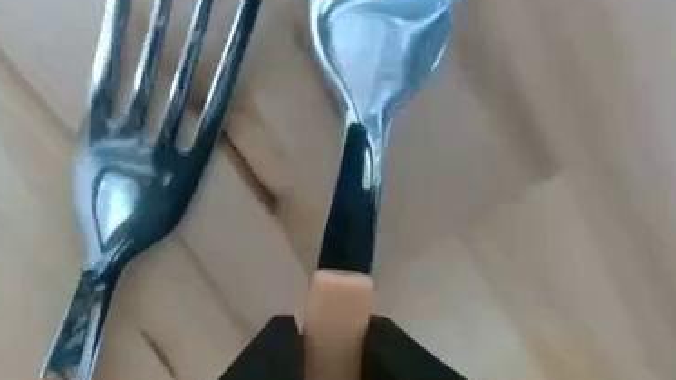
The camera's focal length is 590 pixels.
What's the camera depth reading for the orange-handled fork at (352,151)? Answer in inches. The camera is separated from the orange-handled fork at (352,151) by 4.2 inches.
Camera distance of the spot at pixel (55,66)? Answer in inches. Seen from the camera, the spot at pixel (55,66) lies at a depth of 4.0 inches.
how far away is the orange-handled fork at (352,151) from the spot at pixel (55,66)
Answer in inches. The orange-handled fork at (352,151) lies at a distance from the spot at pixel (55,66) of about 2.1 inches.
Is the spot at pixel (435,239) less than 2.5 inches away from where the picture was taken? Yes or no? no
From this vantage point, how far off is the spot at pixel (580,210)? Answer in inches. Measured from the camera, the spot at pixel (580,210) is 4.8 inches away.
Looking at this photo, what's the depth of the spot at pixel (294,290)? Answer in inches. The estimated depth of the spot at pixel (294,290) from the camera is 4.5 inches.
